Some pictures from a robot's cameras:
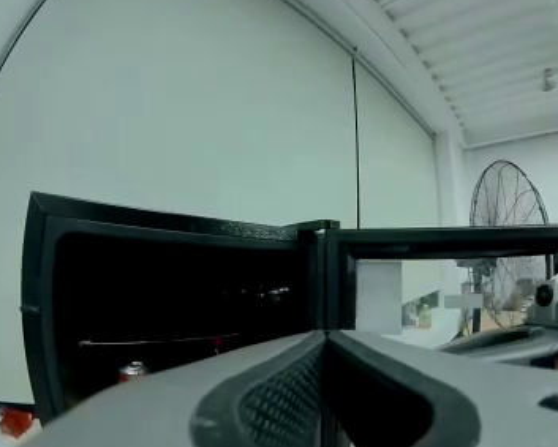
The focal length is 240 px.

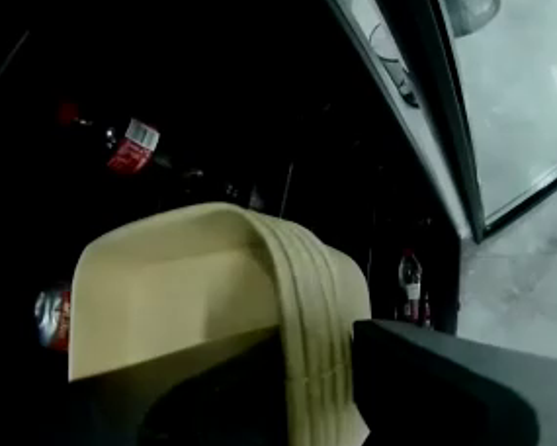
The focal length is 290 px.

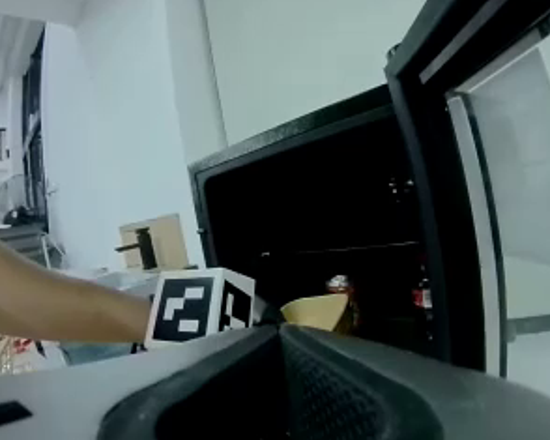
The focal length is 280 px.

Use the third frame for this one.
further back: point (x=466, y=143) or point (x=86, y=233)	Point (x=86, y=233)
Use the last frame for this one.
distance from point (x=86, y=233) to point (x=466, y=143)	7.2 feet
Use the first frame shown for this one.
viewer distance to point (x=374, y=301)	1.1 feet
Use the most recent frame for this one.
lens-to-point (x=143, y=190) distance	4.2 feet
